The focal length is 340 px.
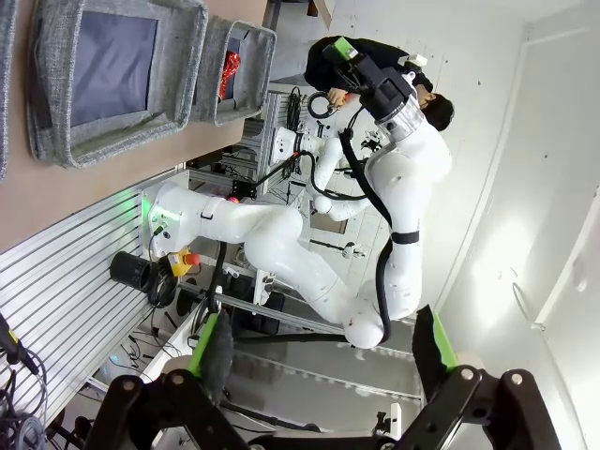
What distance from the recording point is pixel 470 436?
2142 millimetres

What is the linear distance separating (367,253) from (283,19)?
2769 millimetres

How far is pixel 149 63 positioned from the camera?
0.473 meters

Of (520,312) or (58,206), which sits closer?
(58,206)

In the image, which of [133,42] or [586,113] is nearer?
[133,42]

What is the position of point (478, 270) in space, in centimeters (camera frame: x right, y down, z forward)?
(175.9, 40.0, 308.9)

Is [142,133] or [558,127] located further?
[558,127]

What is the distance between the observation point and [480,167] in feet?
10.624

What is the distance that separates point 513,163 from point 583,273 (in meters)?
1.595

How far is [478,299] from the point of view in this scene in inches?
114.35

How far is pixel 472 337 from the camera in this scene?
2.814 meters

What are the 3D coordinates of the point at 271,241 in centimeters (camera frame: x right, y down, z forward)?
(-7.2, 2.5, 77.1)

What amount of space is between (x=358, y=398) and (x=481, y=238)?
2.034 m

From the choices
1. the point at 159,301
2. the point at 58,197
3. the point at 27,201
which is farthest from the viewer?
the point at 159,301

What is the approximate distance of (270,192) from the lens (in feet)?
7.420

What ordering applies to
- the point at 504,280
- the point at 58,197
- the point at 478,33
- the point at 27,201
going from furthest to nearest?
the point at 478,33 > the point at 504,280 > the point at 58,197 > the point at 27,201

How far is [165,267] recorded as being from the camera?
3.238 feet

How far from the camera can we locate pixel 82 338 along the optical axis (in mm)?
660

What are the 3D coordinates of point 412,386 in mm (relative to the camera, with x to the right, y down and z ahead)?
(1131, 1610, 3130)

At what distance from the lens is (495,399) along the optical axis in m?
0.087

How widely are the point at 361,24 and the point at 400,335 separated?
11.330ft

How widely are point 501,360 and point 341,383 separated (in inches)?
60.02

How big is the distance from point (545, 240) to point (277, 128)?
201.2cm
